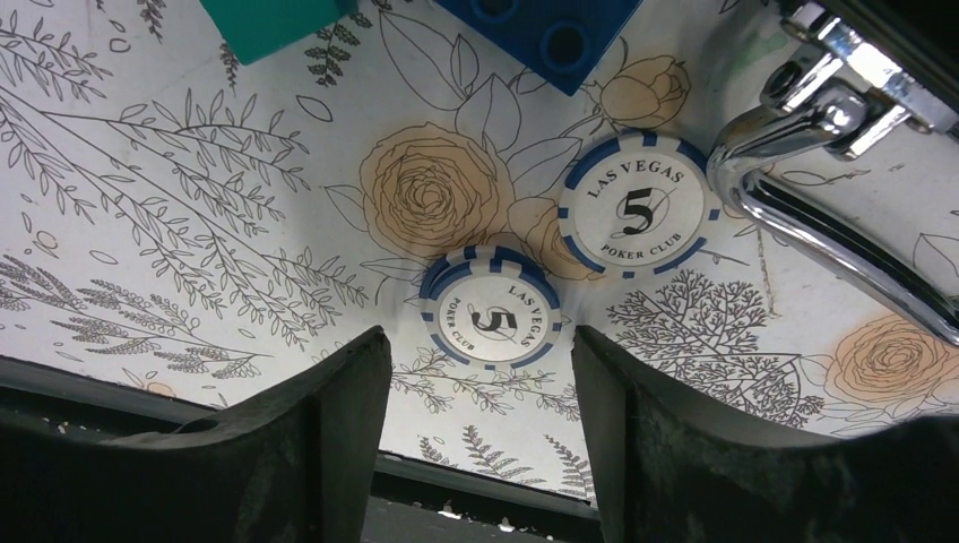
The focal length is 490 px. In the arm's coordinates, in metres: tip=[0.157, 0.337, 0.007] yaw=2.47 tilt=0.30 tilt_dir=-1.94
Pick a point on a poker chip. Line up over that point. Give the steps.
Poker chip: at (633, 212)
Where the gripper would land: (481, 337)
Error right in the picture ≈ 0.040 m
Error up in the picture ≈ 0.043 m
Picture right, in the arm's axes = (cos(yaw), sin(yaw)) = (cos(2.47), sin(2.47)) = (-0.783, 0.622)
Picture up, in the arm's axes = (-sin(yaw), cos(yaw)) = (-0.622, -0.783)
Move = error right × picture right + error up × picture up = 0.040 × (-0.783, 0.622) + 0.043 × (-0.622, -0.783) = (-0.058, -0.009) m
Target = tip + move = (0.157, 0.337) + (-0.058, -0.009) = (0.099, 0.328) m
Distance to move = √((-0.058)² + (-0.009)²) = 0.059 m
Lined up before moving (within 0.02 m)? 0.059 ≥ 0.02, so no
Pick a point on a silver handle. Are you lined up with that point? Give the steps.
Silver handle: at (763, 136)
Where the gripper would land: (481, 337)
Error right in the picture ≈ 0.056 m
Error up in the picture ≈ 0.069 m
Picture right, in the arm's axes = (cos(yaw), sin(yaw)) = (cos(2.47), sin(2.47)) = (-0.783, 0.622)
Picture up, in the arm's axes = (-sin(yaw), cos(yaw)) = (-0.622, -0.783)
Move = error right × picture right + error up × picture up = 0.056 × (-0.783, 0.622) + 0.069 × (-0.622, -0.783) = (-0.087, -0.019) m
Target = tip + move = (0.157, 0.337) + (-0.087, -0.019) = (0.070, 0.318) m
Distance to move = √((-0.087)² + (-0.019)²) = 0.089 m
Lined up (within 0.02 m)? 0.089 ≥ 0.02, so no
